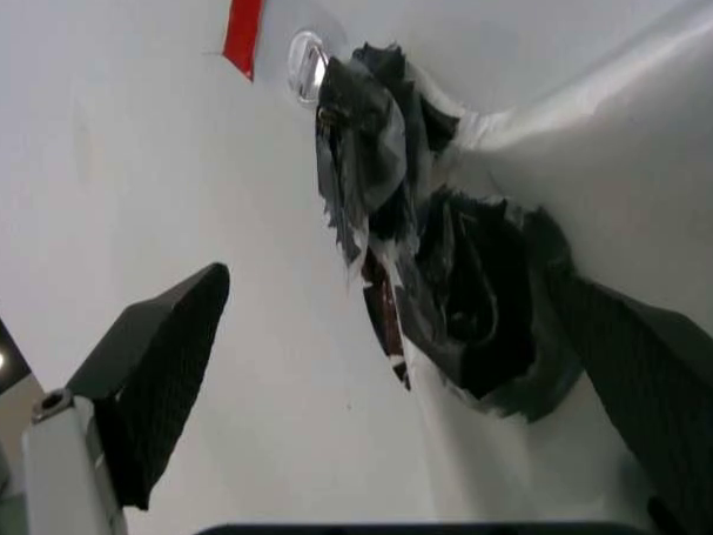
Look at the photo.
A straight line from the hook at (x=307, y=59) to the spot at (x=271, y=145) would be 4.7 centimetres long.
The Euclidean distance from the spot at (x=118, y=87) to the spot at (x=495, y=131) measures 28.6 centimetres.
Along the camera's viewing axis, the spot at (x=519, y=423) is 14.6 centimetres out.
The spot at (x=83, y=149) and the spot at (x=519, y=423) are 40.0 centimetres apart.
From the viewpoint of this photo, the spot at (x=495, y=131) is 14.3 centimetres away.
